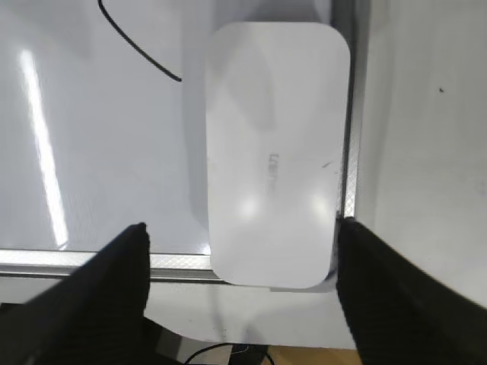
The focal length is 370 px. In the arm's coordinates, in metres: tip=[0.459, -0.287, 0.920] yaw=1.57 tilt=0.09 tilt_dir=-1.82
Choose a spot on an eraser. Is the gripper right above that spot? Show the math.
Eraser: at (274, 152)
Going straight down, the gripper lands at: (250, 178)
Gap right in the picture ~ 0.011 m
Gap up in the picture ~ 0.012 m
Picture right, in the arm's axes = (cos(yaw), sin(yaw)) = (cos(1.57), sin(1.57)) = (0.001, 1.000)
Picture up, in the arm's axes = (-sin(yaw), cos(yaw)) = (-1.000, 0.001)
Move = gap right * picture right + gap up * picture up = 0.011 * (0.001, 1.000) + 0.012 * (-1.000, 0.001) = (-0.012, 0.011) m
Goal = tip + move = (0.459, -0.287) + (-0.012, 0.011) = (0.447, -0.276) m
Distance to move = sqrt((-0.012)**2 + 0.011**2) = 0.016 m
Lined up (within 0.02 m)? 0.016 < 0.02, so yes
